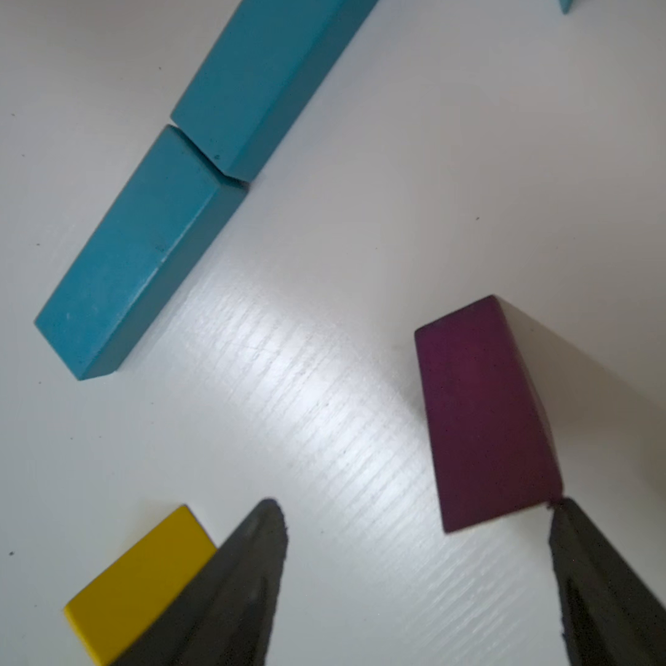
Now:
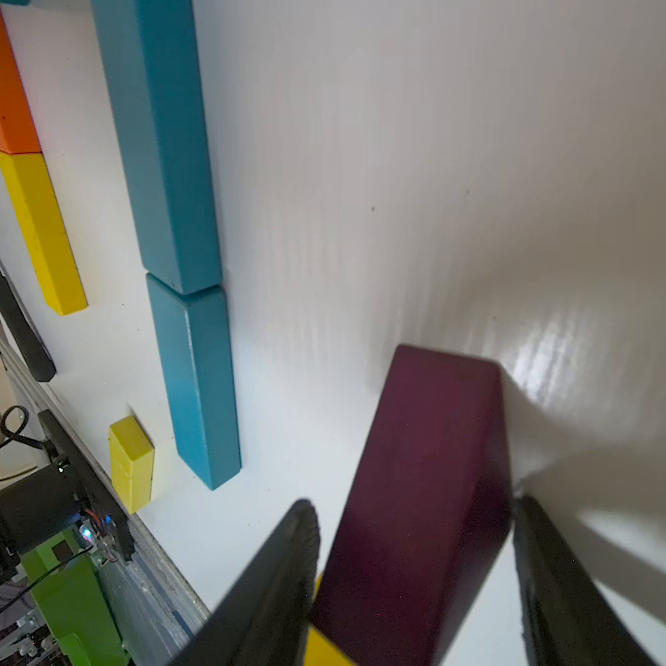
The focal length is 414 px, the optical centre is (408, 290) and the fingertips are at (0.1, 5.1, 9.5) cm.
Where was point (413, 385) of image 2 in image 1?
[453, 352]
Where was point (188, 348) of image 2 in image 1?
[182, 229]
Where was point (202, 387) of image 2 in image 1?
[161, 270]
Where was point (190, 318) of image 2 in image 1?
[210, 201]
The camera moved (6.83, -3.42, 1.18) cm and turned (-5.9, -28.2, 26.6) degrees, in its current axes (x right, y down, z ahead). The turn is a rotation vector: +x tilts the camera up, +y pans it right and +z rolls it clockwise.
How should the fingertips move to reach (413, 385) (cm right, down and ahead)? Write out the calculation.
Match in image 1: (453, 352)
Lens distortion: small
Without the rotation = (453, 352) rotated by (5.9, 28.2, -26.6) degrees = (701, 232)
Parallax in x = 701 - 413 = 288 px
Pixels from centre = 701 - 408 = 293 px
Depth = (focal length × move right - pixels from centre × move ahead) / parallax = (414 × 6.83 - 293 × 1.18) / 288 = (2827.62 - 345.74) / 288 = 2481.88 / 288 = 8.6 cm
Right of the camera ≈ 0.1 cm
Down from the camera ≈ 1.8 cm
Offset = (right, down, depth) - fingertips = (0.1, 1.8, 8.6) - (0.1, 5.1, 9.5) = (0.0, -3.3, -0.9) cm
Between the fingers? no
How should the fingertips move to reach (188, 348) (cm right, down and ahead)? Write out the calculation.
Match in image 1: (182, 229)
Lens distortion: small
Without the rotation = (182, 229) rotated by (5.9, 28.2, -26.6) degrees = (386, 248)
Parallax in x = 386 - 188 = 198 px
Pixels from centre = 386 - 408 = -22 px
Depth = (focal length × move right - pixels from centre × move ahead) / parallax = (414 × 6.83 - (-22) × 1.18) / 198 = (2827.62 - (-25.96)) / 198 = 2853.58 / 198 = 14.4 cm
Right of the camera = (x - centre x) × depth / focal length = (188 - 408) × 14.4 / 414 = -7.7 cm
Down from the camera = (y - centre y) × depth / focal length = (348 - 290) × 14.4 / 414 = 2.0 cm
Offset = (right, down, depth) - fingertips = (-7.7, 2.0, 14.4) - (0.1, 5.1, 9.5) = (-7.8, -3.1, 4.9) cm
Between the fingers? no
